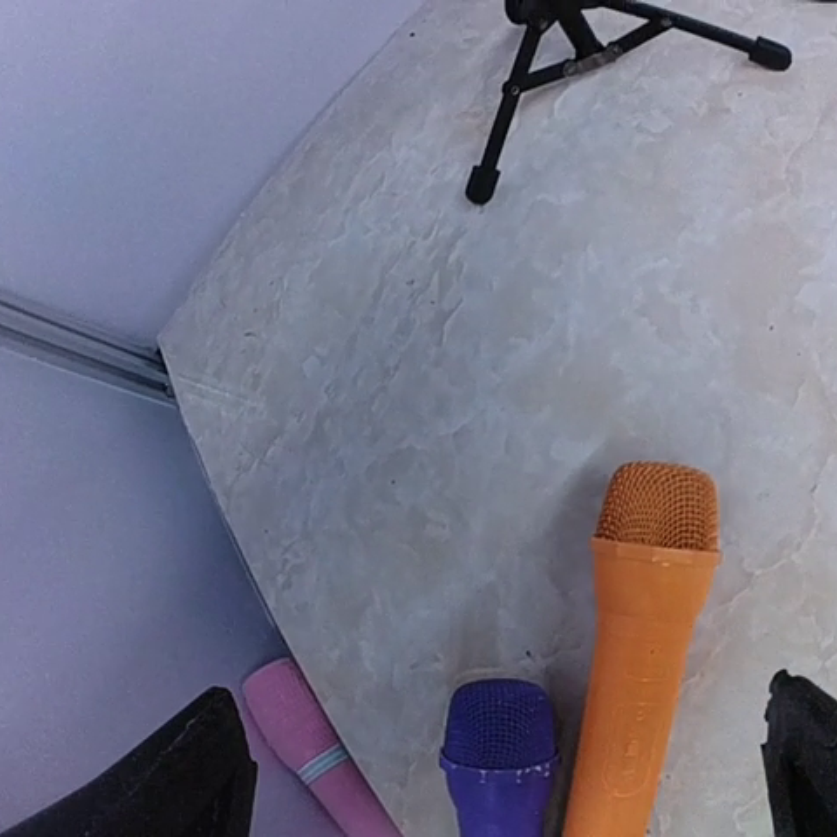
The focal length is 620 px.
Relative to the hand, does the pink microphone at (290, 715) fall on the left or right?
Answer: For alignment with the pink microphone at (290, 715), the direction of travel is left.
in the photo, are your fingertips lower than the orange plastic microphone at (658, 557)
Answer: Yes.
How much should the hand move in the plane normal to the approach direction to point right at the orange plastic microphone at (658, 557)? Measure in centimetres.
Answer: To line the gripper up with the orange plastic microphone at (658, 557) in its own frame, it should move 5.2 centimetres to the right and 4.0 centimetres down.
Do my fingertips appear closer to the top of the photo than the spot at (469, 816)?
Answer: Yes.
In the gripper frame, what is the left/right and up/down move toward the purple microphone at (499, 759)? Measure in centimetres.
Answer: The sideways and vertical offset from the gripper's axis to the purple microphone at (499, 759) is 0.1 centimetres to the left and 11.8 centimetres down.
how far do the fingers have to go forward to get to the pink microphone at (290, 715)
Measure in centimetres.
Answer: Along the gripper's pointing direction, the pink microphone at (290, 715) lies ahead of the fingertips by 13.6 centimetres.
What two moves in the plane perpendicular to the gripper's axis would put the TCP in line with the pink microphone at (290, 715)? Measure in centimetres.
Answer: To center the pink microphone at (290, 715) on the tool axis, the gripper moves 11.5 centimetres to the left and 19.2 centimetres down.
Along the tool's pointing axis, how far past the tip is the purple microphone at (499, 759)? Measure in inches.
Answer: The along-axis distance from the fingertips to the purple microphone at (499, 759) works out to 2.7 inches.
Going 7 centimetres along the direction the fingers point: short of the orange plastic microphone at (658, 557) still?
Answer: Yes.
